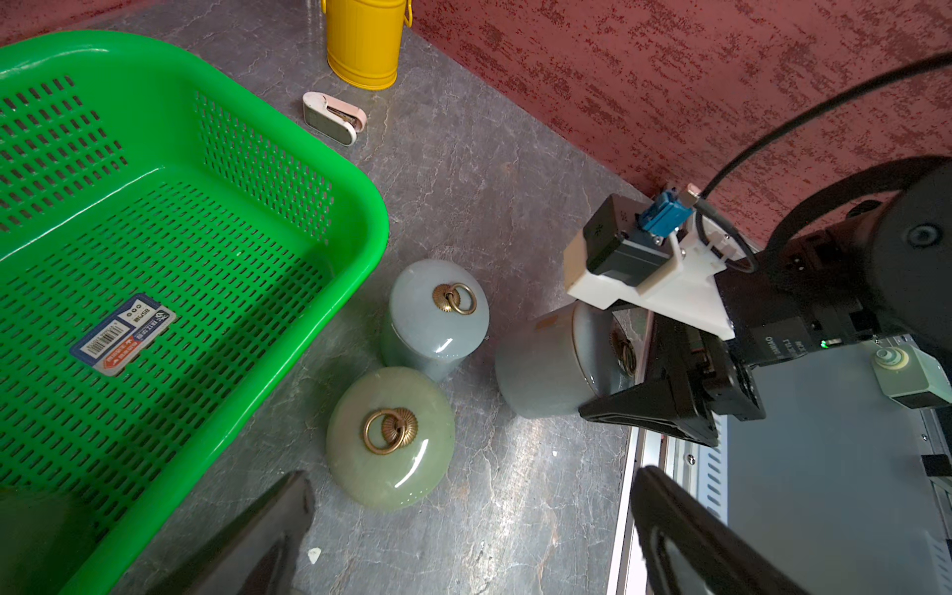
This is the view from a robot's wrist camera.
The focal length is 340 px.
<question>Camera-to-green basket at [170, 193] range? No need to be exact.</question>
<answer>Roughly 31 centimeters.</answer>
<question>Lateral offset direction of the blue connector relative to the TCP: left or right?</question>
<answer>Right.</answer>
<question>Should you shift left or right to be lined up with the green basket?</question>
<answer>Left.</answer>
